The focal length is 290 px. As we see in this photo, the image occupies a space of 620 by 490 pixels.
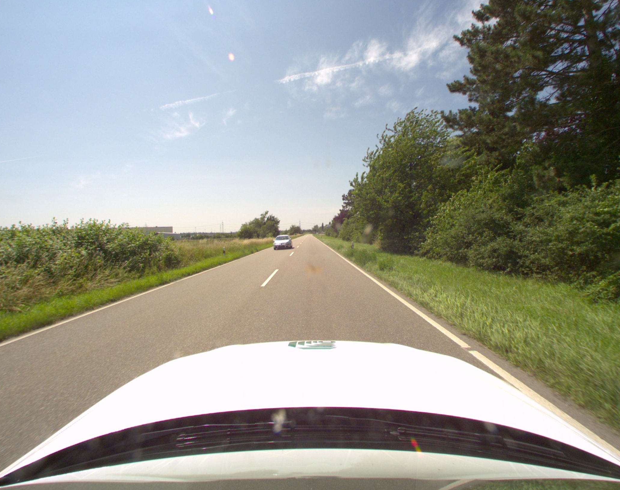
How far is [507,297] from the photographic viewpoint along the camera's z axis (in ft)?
21.0

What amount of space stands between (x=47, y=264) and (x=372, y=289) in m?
10.2

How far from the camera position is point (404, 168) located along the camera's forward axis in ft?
72.4

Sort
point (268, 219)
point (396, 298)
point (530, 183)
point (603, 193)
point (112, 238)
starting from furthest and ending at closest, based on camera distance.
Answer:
point (268, 219) → point (112, 238) → point (530, 183) → point (603, 193) → point (396, 298)

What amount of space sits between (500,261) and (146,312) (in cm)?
1091

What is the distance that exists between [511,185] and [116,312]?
14.0 m

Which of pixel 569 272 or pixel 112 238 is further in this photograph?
pixel 112 238

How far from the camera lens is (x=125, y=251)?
12340 millimetres

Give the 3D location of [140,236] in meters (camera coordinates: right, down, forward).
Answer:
(-8.04, -0.43, 13.65)

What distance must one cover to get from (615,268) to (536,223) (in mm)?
2782

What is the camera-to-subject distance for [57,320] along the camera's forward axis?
19.5ft

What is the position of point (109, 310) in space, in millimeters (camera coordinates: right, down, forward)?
(-4552, 1459, 6640)

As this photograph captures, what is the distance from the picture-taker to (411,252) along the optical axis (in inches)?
788

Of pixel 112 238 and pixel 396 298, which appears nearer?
pixel 396 298

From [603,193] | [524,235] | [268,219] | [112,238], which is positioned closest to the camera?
[603,193]

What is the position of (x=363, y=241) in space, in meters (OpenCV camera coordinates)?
(7.65, -0.60, 41.77)

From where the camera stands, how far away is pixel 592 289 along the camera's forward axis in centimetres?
627

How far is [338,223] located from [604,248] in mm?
62777

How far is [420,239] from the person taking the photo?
18.1 metres

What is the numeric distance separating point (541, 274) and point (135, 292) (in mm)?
11729

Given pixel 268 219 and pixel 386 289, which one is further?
pixel 268 219

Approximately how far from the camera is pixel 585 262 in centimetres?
786

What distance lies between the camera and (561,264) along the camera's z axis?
7.97 m
